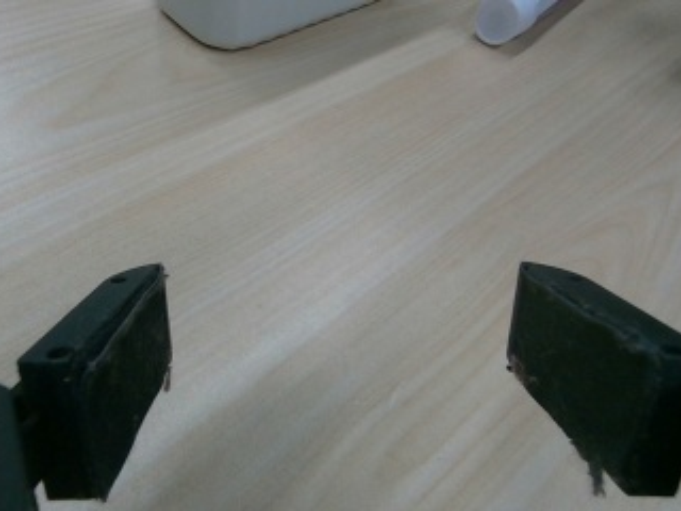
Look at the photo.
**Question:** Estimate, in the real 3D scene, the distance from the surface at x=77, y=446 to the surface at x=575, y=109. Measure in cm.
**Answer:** 27.7 centimeters

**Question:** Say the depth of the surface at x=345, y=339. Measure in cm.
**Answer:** 15.2 centimeters

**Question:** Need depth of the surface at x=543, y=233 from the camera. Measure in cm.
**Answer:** 20.0 centimeters

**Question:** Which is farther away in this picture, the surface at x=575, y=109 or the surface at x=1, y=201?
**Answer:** the surface at x=575, y=109

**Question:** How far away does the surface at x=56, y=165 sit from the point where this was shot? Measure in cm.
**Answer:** 16.7 centimeters

